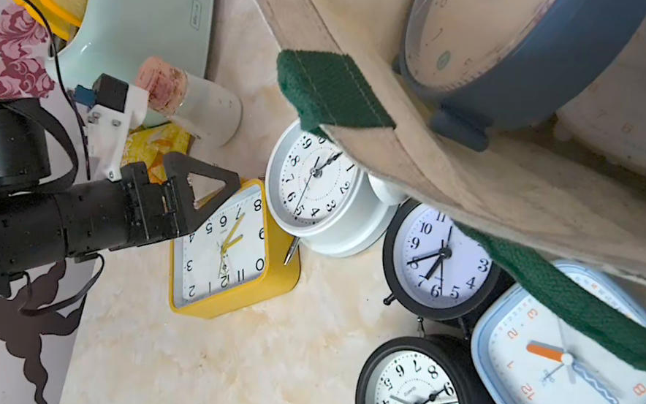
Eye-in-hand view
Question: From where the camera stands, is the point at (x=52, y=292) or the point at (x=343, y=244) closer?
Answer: The point at (x=343, y=244).

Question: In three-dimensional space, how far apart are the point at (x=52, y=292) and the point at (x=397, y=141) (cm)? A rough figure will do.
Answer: 72cm.

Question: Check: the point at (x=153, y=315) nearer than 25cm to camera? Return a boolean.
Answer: False

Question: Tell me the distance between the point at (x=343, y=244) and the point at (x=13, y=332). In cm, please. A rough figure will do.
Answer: 57cm.

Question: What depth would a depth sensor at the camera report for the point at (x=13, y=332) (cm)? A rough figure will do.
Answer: 69cm.

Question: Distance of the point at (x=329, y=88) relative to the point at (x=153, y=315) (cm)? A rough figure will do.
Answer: 48cm.

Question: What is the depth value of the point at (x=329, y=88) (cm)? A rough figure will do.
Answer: 18cm.

